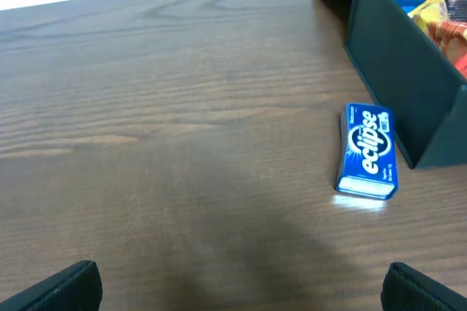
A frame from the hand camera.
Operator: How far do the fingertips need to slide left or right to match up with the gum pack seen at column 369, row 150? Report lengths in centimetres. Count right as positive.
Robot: 9.5
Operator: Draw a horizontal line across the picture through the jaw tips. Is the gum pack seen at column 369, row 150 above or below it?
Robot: above
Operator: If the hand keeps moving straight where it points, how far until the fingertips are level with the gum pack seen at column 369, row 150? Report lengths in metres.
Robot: 0.135
